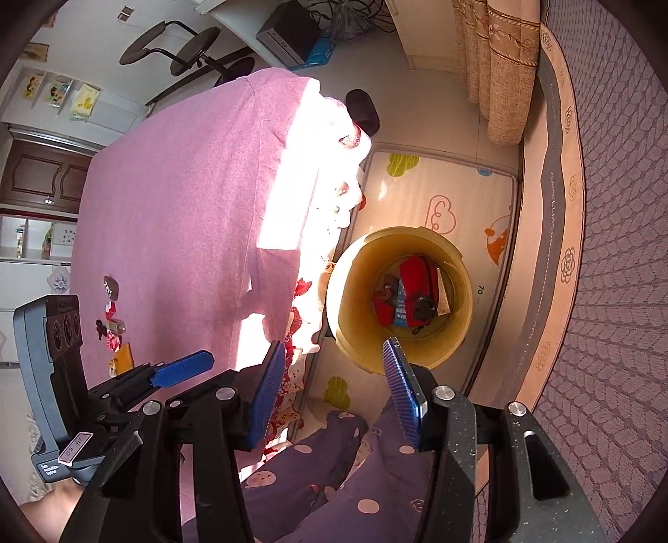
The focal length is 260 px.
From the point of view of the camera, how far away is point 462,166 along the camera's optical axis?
65.0 centimetres

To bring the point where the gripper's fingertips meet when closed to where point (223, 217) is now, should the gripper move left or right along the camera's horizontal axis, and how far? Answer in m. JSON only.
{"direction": "left", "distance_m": 0.155}

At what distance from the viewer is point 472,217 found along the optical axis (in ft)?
2.099

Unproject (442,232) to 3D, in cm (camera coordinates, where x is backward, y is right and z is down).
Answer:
(-67.6, 31.4, -13.8)

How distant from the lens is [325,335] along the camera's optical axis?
819 mm

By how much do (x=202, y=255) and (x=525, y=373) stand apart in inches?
18.18

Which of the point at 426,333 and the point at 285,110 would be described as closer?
the point at 285,110

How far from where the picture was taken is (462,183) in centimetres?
65.1

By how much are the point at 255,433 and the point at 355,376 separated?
75.5 cm

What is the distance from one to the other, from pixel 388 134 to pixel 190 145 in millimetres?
650

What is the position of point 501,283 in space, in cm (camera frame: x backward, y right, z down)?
(-60.1, 46.7, 0.8)

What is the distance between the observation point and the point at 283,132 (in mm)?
355

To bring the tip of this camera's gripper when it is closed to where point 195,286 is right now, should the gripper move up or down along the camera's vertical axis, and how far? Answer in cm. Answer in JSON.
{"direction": "up", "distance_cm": 2.8}

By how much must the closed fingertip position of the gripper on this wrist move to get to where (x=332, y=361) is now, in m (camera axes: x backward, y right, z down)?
(-0.677, -0.003, 0.227)

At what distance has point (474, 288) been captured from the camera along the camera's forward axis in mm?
635

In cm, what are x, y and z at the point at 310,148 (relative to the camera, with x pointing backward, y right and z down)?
(-40.9, -3.9, -23.3)

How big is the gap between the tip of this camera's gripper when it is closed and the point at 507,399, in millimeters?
288

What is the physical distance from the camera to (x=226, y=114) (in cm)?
33.0

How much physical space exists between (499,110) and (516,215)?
302 millimetres

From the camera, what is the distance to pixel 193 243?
1.109ft

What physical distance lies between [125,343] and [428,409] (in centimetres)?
72.3

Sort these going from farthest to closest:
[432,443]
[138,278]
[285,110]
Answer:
[138,278] > [285,110] > [432,443]

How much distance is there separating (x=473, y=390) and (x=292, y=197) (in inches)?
24.55

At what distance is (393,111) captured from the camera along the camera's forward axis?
0.752 meters

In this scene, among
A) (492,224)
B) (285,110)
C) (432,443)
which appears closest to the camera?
(432,443)

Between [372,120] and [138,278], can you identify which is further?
[372,120]
